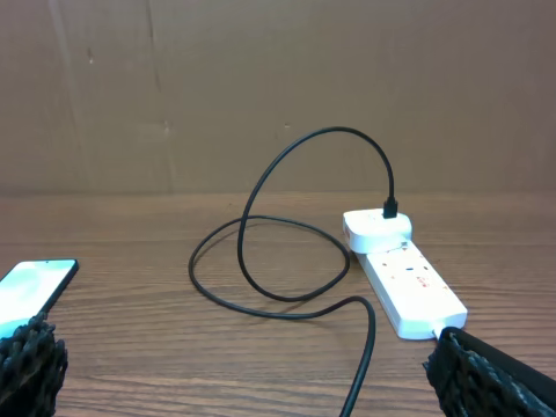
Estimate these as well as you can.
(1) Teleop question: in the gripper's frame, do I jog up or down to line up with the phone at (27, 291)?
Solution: It's down in the gripper's frame.
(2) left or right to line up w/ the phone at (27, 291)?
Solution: It's left for the phone at (27, 291).
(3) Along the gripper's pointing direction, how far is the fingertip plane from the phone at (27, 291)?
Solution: Roughly 10.0 inches.
